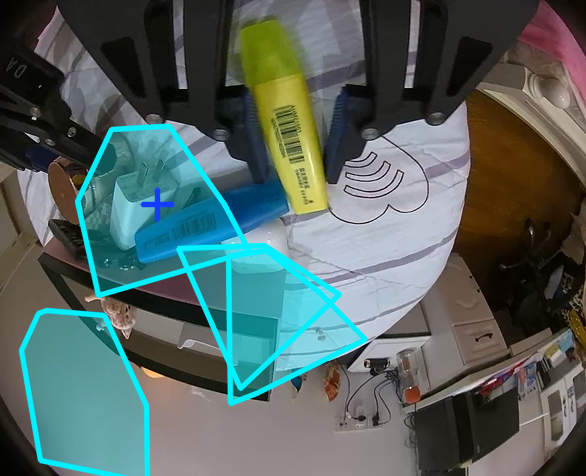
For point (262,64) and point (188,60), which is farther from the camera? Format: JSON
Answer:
{"result": "point (262,64)"}
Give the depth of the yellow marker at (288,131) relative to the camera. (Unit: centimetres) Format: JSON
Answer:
{"result_cm": 9.4}
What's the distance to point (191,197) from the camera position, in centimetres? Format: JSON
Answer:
{"result_cm": 12.9}
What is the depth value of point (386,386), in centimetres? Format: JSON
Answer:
{"result_cm": 94.6}
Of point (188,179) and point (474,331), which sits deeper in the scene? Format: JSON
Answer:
{"result": "point (474,331)"}
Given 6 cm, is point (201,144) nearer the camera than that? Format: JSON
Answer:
{"result": false}
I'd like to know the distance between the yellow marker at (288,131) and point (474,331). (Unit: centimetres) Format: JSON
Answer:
{"result_cm": 100.9}
